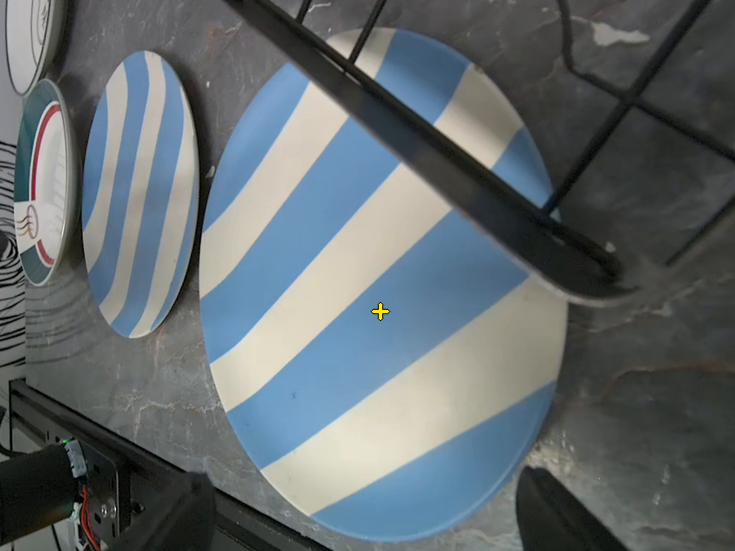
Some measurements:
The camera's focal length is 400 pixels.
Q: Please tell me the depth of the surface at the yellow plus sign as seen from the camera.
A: 17.2 centimetres
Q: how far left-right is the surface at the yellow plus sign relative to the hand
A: right 0.9 centimetres
